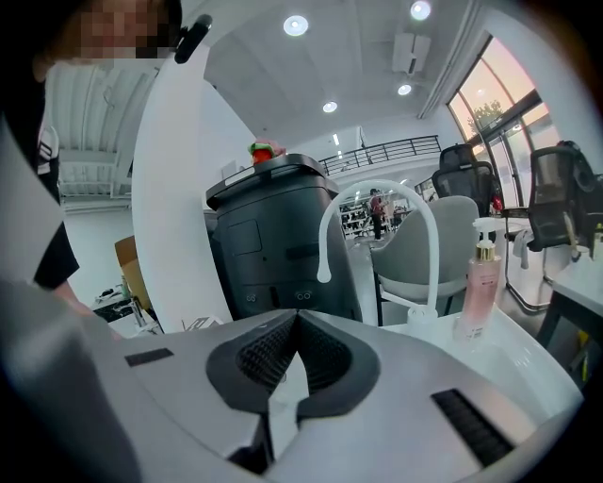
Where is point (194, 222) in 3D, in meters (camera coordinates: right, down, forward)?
(-0.421, -0.066, 0.488)

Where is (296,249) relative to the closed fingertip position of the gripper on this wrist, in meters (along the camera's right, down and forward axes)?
(-0.008, -0.016, 0.382)

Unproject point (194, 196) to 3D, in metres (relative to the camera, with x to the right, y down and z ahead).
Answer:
(-0.437, -0.174, 0.496)

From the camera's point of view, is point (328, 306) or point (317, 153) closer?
point (328, 306)

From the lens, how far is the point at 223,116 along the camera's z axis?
1899mm

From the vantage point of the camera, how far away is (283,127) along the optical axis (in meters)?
4.448

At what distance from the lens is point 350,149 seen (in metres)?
5.712

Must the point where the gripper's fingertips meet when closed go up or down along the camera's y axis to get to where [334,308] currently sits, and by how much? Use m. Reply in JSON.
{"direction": "down", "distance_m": 0.207}

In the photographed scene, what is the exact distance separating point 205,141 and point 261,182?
2.014 m

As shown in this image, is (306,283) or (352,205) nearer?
(306,283)

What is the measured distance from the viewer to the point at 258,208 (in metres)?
0.510

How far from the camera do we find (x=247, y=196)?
520 mm

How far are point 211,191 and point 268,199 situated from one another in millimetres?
247

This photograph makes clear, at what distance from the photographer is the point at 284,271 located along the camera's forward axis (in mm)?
505

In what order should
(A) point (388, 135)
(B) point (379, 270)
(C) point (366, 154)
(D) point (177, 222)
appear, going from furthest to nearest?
1. (C) point (366, 154)
2. (A) point (388, 135)
3. (B) point (379, 270)
4. (D) point (177, 222)

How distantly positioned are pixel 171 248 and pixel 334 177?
251.09 inches

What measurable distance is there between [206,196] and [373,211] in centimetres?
568.5

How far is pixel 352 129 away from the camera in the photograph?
186.88 inches

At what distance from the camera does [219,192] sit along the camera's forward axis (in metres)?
0.489

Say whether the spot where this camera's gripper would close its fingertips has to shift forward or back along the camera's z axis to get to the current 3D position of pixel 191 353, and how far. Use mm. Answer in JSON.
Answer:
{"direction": "back", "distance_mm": 66}

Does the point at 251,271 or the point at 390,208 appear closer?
the point at 251,271

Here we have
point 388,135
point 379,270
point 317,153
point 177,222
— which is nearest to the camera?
point 177,222

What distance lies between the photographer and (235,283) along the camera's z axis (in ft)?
1.912

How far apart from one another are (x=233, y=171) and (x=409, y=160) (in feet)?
20.053

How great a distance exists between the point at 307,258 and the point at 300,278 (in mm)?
78

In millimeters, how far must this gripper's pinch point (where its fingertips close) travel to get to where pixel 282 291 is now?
441

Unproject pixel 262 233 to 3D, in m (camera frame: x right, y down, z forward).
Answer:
(-0.141, -0.020, 0.514)
